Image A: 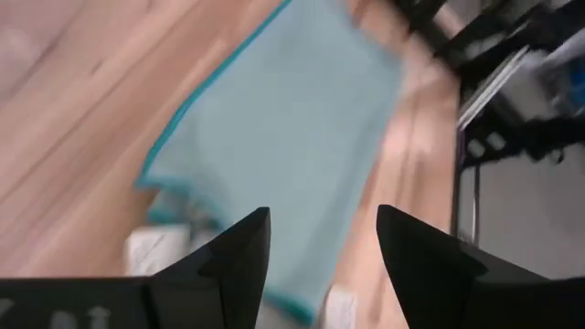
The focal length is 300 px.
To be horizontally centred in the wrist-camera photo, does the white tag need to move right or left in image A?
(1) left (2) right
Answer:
(2)
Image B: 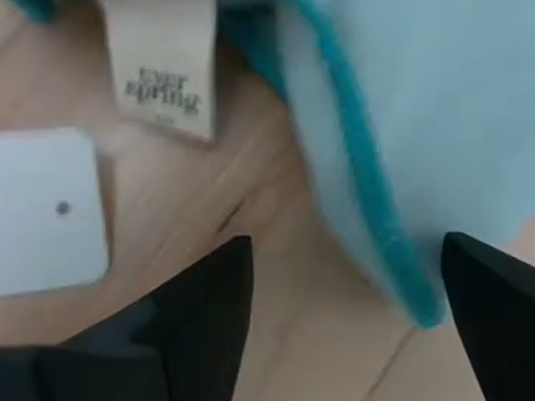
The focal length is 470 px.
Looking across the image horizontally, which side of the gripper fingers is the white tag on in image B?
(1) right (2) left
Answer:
(2)
